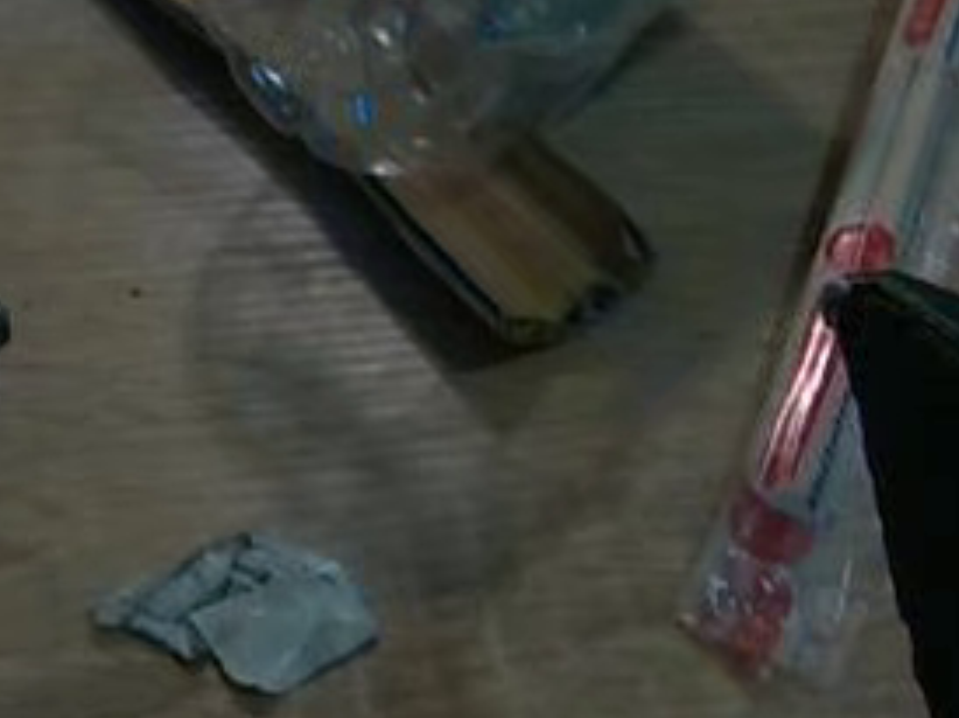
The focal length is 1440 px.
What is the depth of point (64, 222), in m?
0.240
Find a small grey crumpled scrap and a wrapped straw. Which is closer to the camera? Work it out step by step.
Small grey crumpled scrap: at (236, 607), depth ~ 18.6 cm
Wrapped straw: at (901, 145), depth ~ 24.3 cm
Comparison: 18.6 < 24.3
Closer: small grey crumpled scrap
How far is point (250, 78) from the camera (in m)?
0.228
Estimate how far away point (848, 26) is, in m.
0.271
